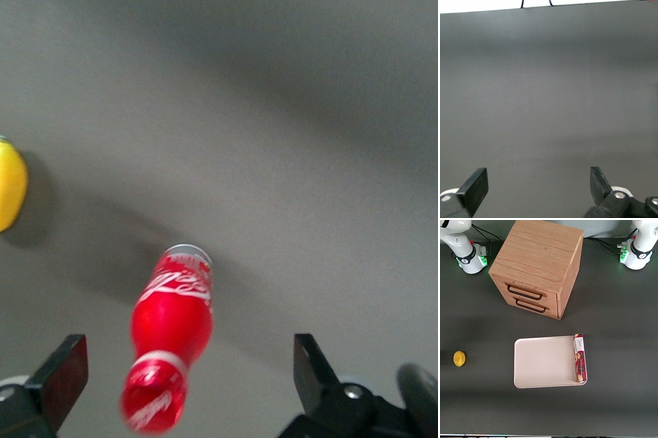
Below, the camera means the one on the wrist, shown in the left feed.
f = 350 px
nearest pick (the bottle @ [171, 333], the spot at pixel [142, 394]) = spot at pixel [142, 394]
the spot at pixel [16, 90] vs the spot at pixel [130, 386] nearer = spot at pixel [130, 386]
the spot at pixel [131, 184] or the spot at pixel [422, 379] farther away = spot at pixel [131, 184]
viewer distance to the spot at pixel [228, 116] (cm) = 30.0
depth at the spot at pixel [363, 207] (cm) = 31.5
